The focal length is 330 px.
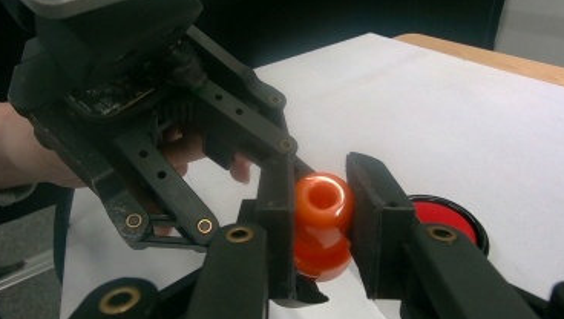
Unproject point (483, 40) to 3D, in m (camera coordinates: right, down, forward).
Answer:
(0.906, -0.534, 1.468)

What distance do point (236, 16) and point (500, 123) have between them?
0.700 meters

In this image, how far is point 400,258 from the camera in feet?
0.235

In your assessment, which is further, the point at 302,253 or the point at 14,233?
the point at 14,233

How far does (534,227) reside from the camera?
21.0 cm

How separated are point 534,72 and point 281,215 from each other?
493 millimetres

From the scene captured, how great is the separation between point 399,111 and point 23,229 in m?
1.534

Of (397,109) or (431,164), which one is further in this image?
(397,109)

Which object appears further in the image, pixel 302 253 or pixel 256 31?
pixel 256 31

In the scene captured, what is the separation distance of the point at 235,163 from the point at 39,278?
4.276 feet

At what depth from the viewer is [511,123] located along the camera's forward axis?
30.7 cm

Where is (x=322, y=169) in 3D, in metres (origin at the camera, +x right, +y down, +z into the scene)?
(0.036, 0.009, 0.294)

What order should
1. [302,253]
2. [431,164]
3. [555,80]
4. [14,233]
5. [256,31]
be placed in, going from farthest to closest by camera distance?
[14,233] → [256,31] → [555,80] → [431,164] → [302,253]

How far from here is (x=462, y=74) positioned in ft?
1.327

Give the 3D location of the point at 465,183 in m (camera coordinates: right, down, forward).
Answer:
(0.142, 0.018, 0.252)

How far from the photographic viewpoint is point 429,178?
10.36 inches

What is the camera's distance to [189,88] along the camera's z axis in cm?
13.4

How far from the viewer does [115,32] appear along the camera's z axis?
0.312 ft

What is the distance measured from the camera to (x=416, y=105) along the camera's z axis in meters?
0.363

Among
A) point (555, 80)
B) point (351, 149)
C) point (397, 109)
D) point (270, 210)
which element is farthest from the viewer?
point (555, 80)

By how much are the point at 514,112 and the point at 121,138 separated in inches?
13.81

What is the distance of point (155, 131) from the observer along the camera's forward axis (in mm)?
134

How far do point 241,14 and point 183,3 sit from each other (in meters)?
0.804
